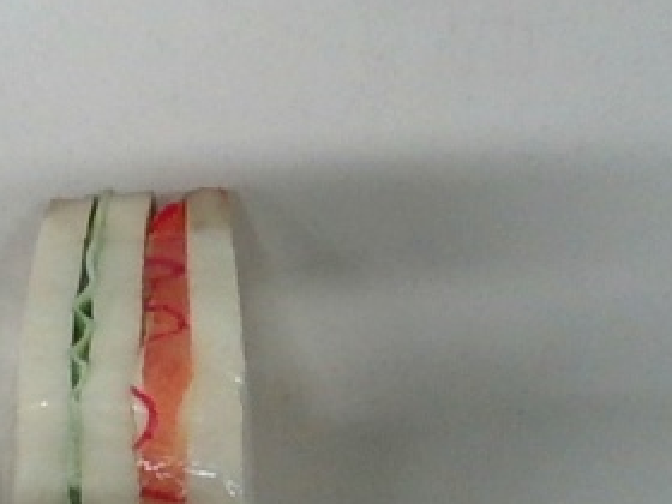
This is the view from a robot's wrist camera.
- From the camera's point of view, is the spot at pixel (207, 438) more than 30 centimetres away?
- no
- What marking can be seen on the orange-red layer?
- It has curved, darker red or pinkish lines on it.
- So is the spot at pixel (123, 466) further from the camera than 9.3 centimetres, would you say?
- yes
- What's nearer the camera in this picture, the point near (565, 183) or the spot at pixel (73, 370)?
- the spot at pixel (73, 370)
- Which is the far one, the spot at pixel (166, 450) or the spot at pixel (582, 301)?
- the spot at pixel (582, 301)
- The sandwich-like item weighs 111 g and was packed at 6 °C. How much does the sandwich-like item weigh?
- The sandwich-like item weighs 111 g.
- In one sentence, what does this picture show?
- A layered item that looks like a wrapped sandwich sits at the lower left against a plain, light grey surface.
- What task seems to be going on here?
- Possibly approaching an item to pick up
